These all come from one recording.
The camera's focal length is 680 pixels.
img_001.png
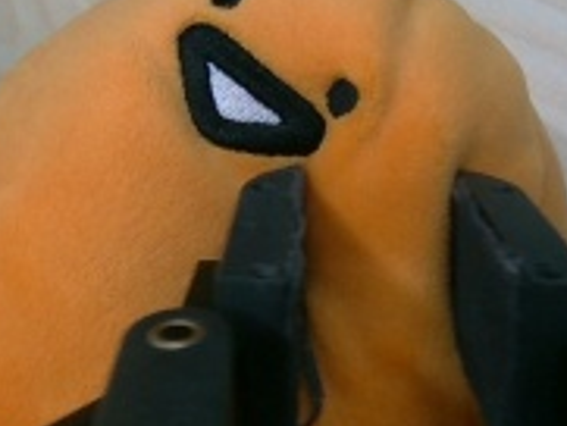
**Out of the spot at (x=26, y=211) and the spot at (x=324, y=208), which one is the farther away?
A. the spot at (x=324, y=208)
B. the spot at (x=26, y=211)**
B

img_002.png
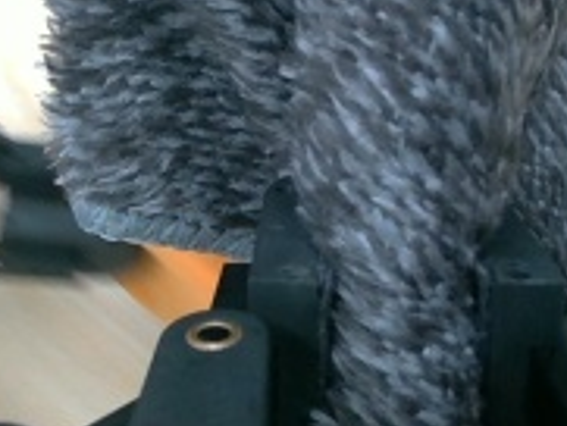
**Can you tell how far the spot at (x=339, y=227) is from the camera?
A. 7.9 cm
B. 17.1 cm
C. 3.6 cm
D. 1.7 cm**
A

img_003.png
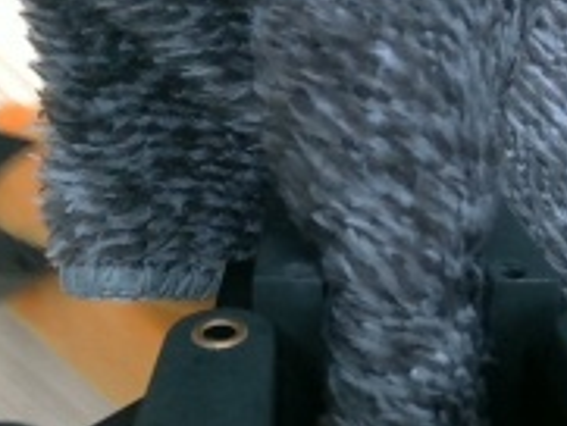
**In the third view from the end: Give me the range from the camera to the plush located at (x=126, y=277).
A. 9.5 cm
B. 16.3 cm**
A

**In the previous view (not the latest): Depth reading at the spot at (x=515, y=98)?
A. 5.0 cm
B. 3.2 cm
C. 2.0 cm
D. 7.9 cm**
D

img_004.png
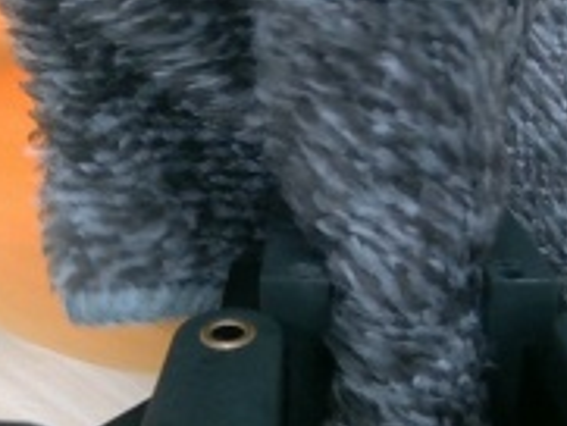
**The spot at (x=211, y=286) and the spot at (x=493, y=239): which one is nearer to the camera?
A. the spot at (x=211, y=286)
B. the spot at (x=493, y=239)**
B

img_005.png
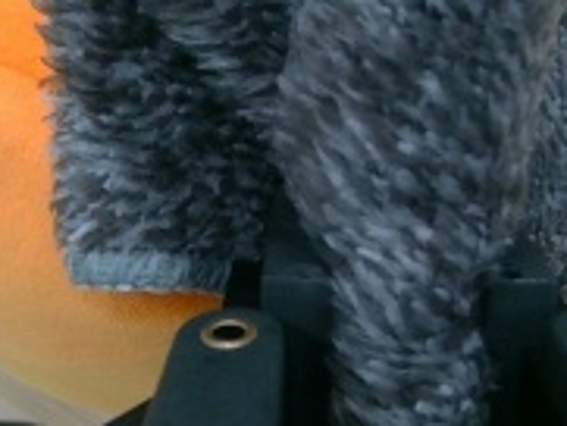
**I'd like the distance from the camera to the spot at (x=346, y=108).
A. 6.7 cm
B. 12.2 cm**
A

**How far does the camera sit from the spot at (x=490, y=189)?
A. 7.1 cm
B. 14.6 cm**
A

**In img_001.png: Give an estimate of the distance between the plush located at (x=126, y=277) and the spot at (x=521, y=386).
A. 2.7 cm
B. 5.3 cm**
B

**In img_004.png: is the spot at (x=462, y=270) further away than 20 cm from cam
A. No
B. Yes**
A

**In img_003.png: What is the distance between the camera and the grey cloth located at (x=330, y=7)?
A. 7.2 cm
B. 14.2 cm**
A

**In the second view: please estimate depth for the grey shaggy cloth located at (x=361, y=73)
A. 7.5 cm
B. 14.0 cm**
A

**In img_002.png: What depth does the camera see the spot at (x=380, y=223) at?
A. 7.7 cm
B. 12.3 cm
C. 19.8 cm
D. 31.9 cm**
A

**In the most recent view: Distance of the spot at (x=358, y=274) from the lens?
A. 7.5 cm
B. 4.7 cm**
A

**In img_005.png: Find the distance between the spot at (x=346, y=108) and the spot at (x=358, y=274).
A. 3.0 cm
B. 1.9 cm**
B

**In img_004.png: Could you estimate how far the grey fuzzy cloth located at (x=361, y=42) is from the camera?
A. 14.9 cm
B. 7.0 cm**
B

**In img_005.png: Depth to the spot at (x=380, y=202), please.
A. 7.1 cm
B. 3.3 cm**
A

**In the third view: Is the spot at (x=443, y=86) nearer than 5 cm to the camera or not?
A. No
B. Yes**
A

